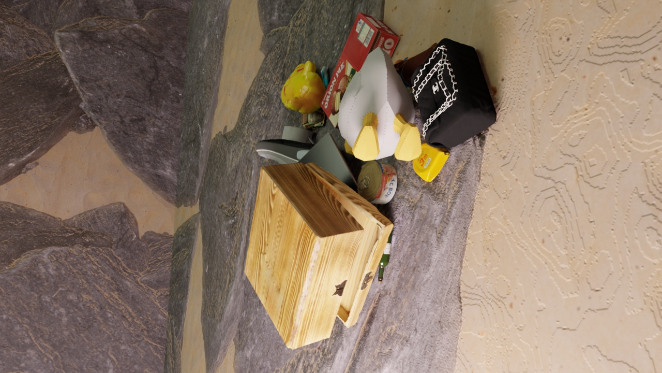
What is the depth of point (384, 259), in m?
0.905
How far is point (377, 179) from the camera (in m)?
0.931
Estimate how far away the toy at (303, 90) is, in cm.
126.7
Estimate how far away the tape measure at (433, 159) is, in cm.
83.0
